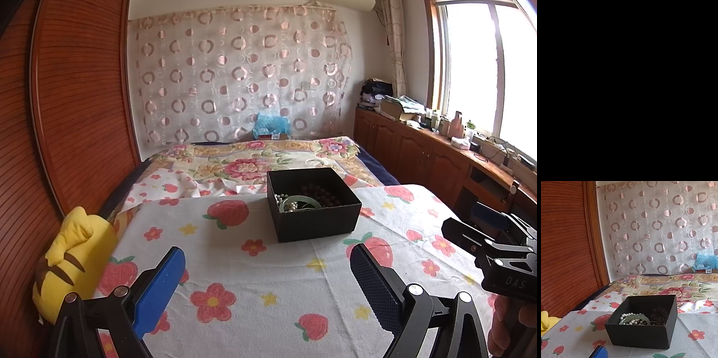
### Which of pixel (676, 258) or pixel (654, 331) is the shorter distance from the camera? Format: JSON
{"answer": "pixel (654, 331)"}

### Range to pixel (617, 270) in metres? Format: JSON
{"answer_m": 2.52}

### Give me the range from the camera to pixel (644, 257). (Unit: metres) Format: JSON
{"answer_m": 2.29}

